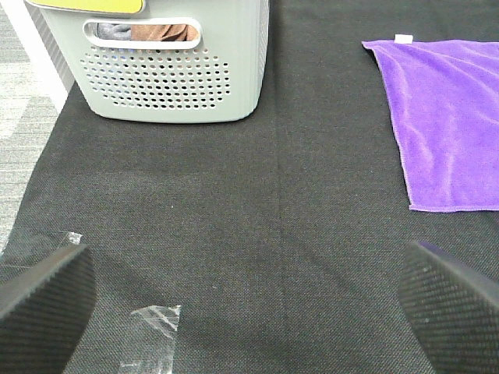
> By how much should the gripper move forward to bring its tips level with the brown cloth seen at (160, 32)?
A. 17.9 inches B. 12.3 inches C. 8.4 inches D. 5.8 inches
B
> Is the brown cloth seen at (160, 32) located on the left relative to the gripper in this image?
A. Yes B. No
A
